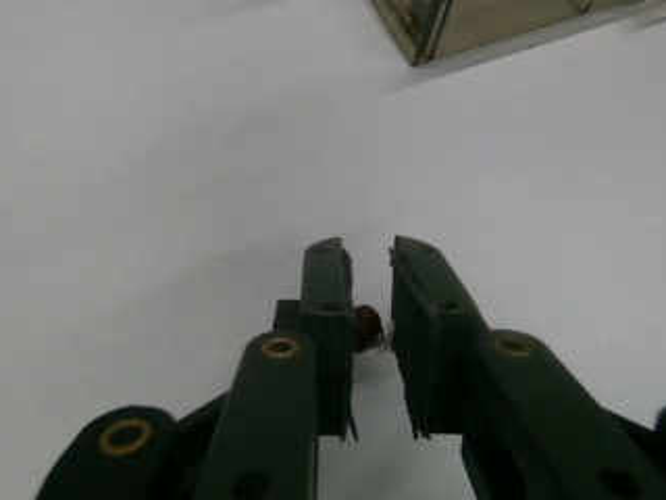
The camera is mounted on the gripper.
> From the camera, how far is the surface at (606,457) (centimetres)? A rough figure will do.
5 centimetres
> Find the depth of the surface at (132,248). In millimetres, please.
134 millimetres
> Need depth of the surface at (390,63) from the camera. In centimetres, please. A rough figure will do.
17 centimetres
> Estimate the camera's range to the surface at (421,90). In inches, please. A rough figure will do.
7 inches
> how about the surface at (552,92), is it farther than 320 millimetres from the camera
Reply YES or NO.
NO
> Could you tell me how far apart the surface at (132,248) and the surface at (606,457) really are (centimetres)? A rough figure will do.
13 centimetres
